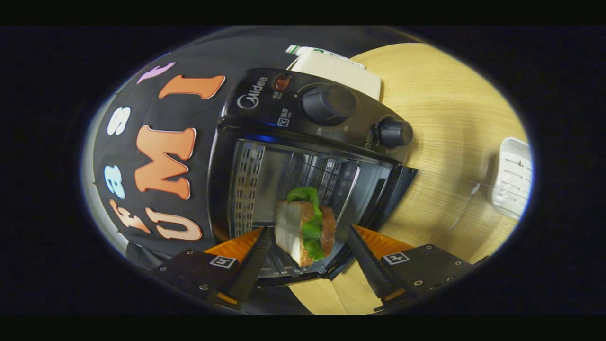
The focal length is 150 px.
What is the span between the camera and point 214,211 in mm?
108

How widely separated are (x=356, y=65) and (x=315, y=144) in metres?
0.21

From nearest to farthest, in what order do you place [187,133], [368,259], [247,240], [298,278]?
1. [368,259]
2. [247,240]
3. [298,278]
4. [187,133]

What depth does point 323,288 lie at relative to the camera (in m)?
0.26

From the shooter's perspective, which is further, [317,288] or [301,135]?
[317,288]

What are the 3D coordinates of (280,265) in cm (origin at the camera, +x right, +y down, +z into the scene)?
(-5.4, 21.1, 26.8)

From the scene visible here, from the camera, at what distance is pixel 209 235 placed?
0.56m

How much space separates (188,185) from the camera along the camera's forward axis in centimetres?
46.4

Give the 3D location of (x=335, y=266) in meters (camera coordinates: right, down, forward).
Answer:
(0.047, 0.168, 0.211)

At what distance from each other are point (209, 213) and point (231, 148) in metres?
0.07

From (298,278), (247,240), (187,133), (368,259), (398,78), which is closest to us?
(368,259)

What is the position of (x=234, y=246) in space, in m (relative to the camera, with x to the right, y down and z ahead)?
(-0.057, 0.062, 0.100)

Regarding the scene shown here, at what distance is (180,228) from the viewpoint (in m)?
0.48

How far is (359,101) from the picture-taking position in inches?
4.41

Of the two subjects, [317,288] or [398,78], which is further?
[317,288]

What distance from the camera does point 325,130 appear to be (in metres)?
0.11

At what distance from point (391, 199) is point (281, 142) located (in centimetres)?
14.1

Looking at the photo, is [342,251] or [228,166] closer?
[228,166]

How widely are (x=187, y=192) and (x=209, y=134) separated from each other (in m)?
0.27

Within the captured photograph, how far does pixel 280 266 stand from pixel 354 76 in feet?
1.37

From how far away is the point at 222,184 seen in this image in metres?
0.10

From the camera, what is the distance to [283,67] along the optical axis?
0.48 metres

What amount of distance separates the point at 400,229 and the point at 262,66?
0.71 metres
